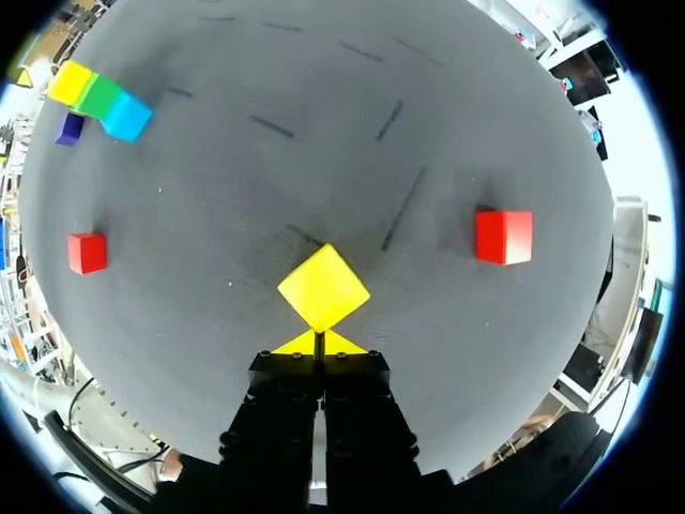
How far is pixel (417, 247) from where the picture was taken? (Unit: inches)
4.9

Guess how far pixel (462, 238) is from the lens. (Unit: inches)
4.9

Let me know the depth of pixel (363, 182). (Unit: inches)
4.8

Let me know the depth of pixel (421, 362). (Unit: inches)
5.3

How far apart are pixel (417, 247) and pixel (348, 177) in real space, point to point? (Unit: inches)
2.2

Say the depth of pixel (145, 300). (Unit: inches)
5.1

